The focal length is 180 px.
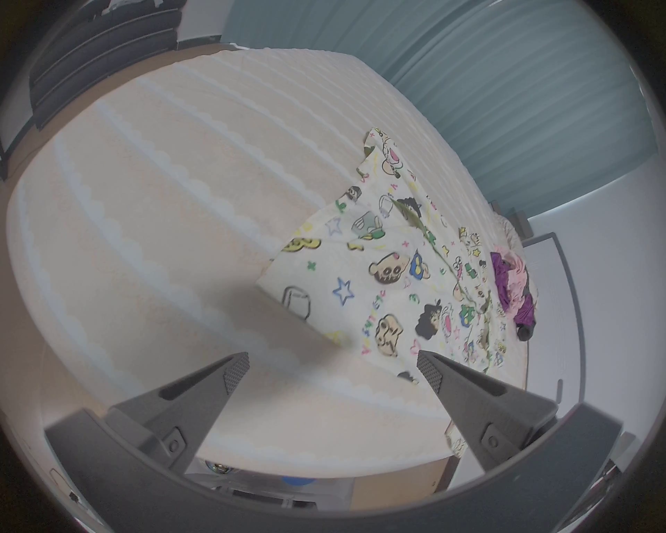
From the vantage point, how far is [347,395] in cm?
14.2

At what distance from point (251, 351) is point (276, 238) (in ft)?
0.311

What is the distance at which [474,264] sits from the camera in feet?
1.313

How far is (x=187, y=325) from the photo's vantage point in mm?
100

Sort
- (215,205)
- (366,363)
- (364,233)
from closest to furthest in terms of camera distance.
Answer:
(215,205), (366,363), (364,233)

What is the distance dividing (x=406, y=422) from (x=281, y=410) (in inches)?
6.19

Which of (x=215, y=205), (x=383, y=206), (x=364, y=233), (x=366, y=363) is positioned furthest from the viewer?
(x=383, y=206)

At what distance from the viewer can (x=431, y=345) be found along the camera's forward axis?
0.709ft

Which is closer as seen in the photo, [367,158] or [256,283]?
[256,283]

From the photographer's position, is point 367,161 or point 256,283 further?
point 367,161

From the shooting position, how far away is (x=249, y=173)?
0.158m

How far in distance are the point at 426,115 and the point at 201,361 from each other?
5.541 feet

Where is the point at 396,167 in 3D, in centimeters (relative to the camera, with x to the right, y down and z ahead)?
(11.3, -17.3, 28.2)

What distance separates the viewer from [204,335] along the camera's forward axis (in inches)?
4.13

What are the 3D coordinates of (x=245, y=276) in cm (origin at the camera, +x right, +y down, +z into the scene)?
(-6.7, 0.8, 13.2)

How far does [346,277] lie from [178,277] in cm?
14.3

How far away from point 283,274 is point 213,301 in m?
0.059

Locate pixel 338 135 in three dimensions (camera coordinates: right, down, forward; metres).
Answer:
(0.010, -0.211, 0.253)

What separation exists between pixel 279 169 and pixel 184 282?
0.146m

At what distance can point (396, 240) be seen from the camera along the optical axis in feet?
0.682

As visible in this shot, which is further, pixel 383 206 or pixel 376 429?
pixel 383 206

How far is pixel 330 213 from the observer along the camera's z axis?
0.186 metres

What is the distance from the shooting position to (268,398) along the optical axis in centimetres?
11.2
